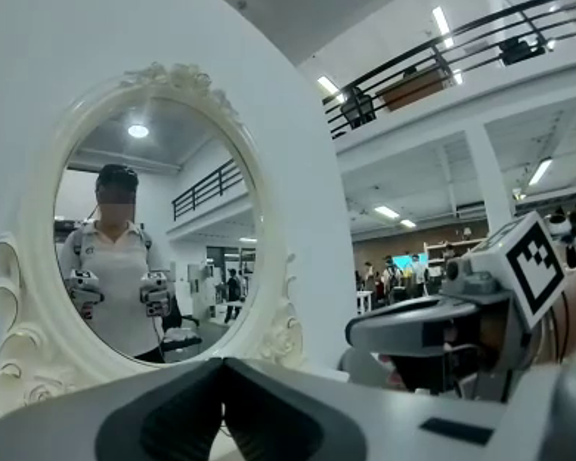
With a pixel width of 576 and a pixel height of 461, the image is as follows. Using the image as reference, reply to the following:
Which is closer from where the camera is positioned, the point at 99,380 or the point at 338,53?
the point at 99,380

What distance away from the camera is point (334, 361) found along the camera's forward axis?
0.723 meters

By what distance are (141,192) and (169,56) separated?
0.338 metres

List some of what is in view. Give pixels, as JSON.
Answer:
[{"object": "oval mirror", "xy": [144, 238]}]

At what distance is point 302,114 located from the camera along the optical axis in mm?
895

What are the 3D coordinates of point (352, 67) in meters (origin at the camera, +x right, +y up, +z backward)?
(1.477, 3.276, -4.173)

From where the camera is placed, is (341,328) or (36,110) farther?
(341,328)

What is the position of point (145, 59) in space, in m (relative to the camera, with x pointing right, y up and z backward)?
(-0.270, 0.376, -0.344)

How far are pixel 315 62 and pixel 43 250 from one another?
17.012 ft

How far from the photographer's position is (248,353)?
0.414 m

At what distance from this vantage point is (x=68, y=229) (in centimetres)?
23.0

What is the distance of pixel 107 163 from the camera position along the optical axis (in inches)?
11.90

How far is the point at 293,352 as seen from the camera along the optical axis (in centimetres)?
52.7

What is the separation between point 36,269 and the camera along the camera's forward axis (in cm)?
16.5

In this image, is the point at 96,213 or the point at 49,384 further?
the point at 96,213

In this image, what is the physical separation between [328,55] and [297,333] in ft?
16.382

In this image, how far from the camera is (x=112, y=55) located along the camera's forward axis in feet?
0.972

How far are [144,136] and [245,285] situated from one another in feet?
1.319
